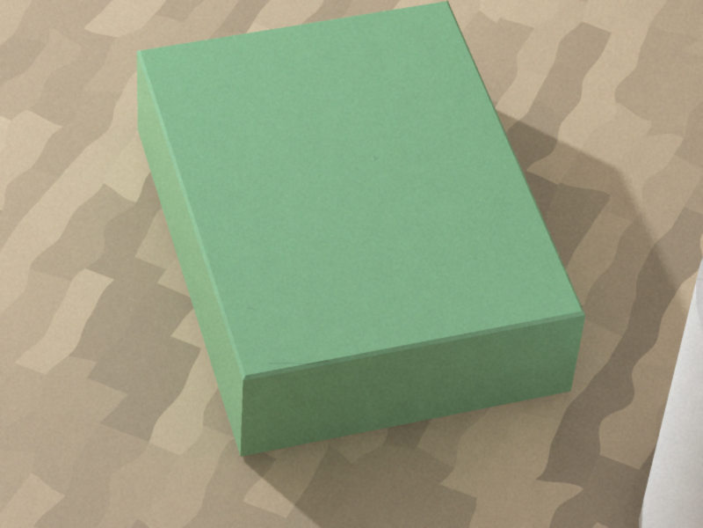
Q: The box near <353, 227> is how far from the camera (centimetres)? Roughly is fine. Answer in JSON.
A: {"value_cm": 63}
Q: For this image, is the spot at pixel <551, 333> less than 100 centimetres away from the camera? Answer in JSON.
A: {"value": true}
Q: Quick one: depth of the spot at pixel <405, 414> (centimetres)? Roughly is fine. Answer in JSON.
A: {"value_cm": 63}
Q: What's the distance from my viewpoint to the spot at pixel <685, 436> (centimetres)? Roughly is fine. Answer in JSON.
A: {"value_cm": 56}
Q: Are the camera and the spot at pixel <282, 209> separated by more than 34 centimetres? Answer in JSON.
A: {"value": true}
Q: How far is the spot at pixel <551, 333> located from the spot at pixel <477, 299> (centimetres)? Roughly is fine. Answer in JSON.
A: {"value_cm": 2}
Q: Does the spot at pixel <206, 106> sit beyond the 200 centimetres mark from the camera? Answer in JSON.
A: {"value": false}
